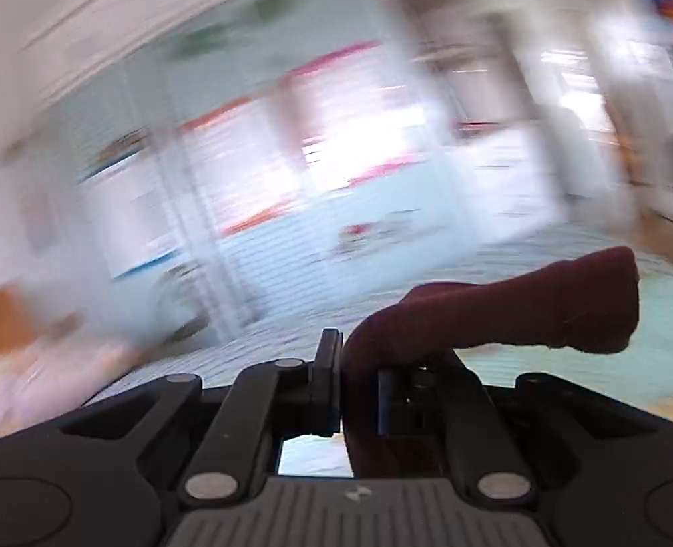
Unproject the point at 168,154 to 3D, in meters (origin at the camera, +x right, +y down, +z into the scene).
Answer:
(-0.907, -0.620, 2.518)

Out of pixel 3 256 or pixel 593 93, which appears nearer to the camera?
pixel 3 256

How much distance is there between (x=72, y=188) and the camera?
2660 mm

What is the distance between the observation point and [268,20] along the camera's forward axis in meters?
2.267

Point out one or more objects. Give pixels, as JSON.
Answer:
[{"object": "maroon sleeve", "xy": [527, 308]}]

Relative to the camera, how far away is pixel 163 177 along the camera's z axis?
255.0 centimetres

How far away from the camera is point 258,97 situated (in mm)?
2366

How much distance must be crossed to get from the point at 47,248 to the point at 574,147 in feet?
10.314

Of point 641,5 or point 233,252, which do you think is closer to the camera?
point 641,5

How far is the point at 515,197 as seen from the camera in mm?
2216

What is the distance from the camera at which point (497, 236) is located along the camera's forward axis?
2.269 meters

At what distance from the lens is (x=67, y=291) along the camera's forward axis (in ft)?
7.955

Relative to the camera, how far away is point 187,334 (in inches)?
106.66

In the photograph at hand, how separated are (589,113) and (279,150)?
1936mm

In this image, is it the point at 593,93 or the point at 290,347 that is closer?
the point at 290,347

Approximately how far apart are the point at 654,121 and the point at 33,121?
3504 millimetres

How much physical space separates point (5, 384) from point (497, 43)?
113.40 inches

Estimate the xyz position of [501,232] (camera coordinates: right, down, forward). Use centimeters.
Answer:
(77.9, -18.8, 226.1)
